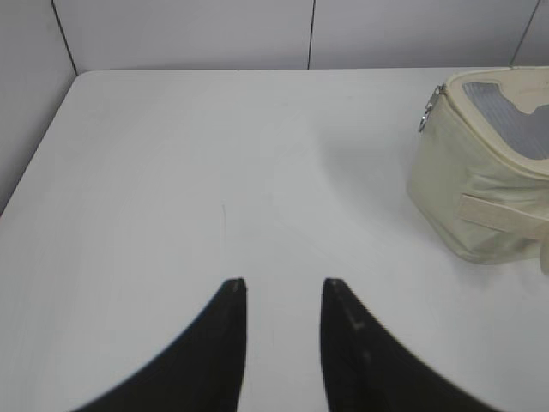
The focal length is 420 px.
Looking at this photo, would you say pixel column 121, row 172 is nearer to the camera than pixel column 201, row 382? Write 1 for yes and 0 for no.
Answer: 0
What is the distance between the camera and pixel column 208, row 376 in inches? Roughly is fine.
Answer: 3 inches
If you measured straight from pixel column 380, row 125 to pixel column 383, row 355 with a ruler, what would you get in inches? Roughly is fine.
Answer: 21 inches
Estimate the distance between the camera and pixel column 380, row 125. (in inches) Roughly is fine.
Answer: 23 inches
